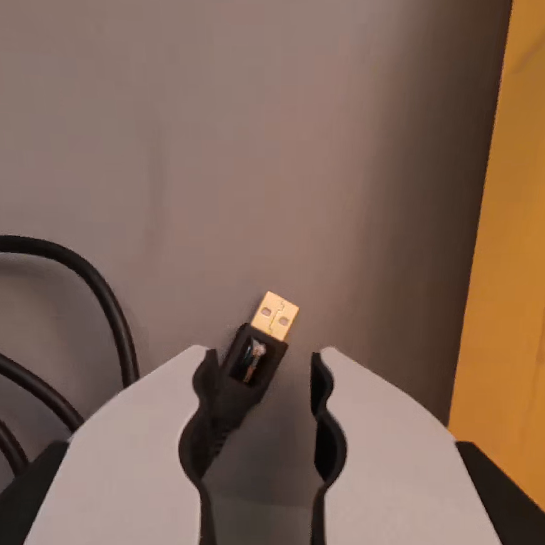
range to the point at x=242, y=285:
16.6 centimeters.
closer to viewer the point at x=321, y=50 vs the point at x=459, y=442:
The point at x=459, y=442.
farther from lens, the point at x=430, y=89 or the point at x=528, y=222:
The point at x=430, y=89.
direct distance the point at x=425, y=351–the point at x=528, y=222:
5.1 centimeters.
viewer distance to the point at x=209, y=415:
14.9 centimeters.
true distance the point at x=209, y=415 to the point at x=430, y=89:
13.3 centimeters.
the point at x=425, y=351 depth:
17.1 centimeters.
